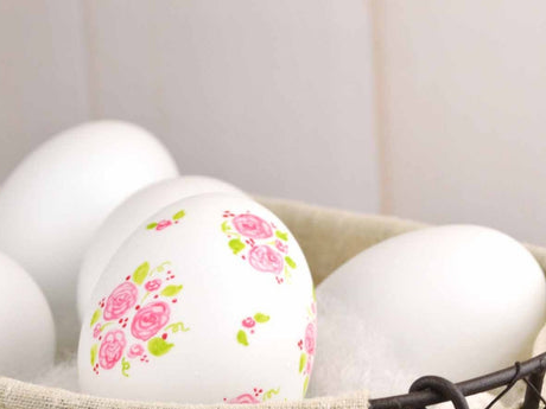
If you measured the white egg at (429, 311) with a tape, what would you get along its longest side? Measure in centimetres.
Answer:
Looks like 5.7 centimetres.
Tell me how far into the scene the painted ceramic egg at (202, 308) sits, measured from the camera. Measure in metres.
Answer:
0.370 metres, roughly.
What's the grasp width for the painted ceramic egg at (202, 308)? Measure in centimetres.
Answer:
Looks like 4.6 centimetres.
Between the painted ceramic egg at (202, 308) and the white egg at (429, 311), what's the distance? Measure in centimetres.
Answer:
Close to 7.2 centimetres.
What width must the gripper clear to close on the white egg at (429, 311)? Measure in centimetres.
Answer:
About 3.8 centimetres, judging by the image.
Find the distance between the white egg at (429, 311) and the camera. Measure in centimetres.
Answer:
41.6 centimetres or so.
